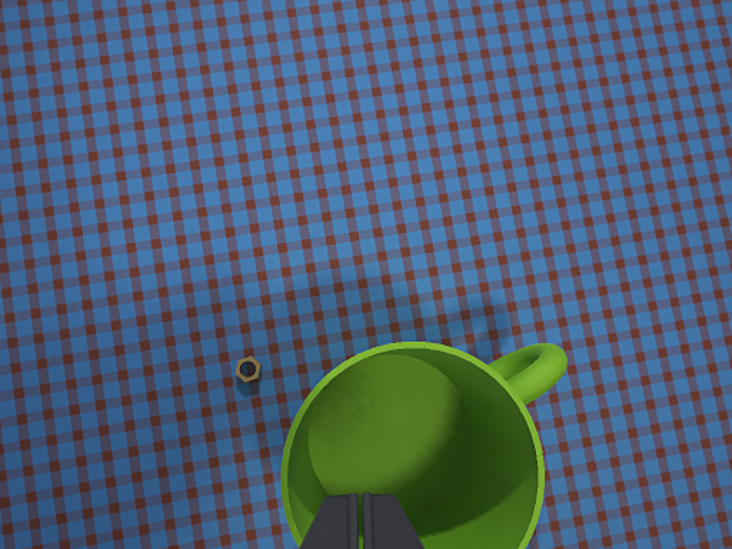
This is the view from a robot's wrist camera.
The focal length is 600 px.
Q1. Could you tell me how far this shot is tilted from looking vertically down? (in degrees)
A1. About 7 deg

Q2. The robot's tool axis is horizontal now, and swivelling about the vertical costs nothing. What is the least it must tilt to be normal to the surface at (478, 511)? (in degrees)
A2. About 4 deg

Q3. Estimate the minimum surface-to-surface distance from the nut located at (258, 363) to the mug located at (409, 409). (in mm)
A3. About 25 mm

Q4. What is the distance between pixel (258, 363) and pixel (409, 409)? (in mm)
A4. About 67 mm

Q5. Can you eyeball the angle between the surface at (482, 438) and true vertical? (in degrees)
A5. About 4 deg

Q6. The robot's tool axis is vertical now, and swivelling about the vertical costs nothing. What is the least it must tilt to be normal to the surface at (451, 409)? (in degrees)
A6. About 0 deg

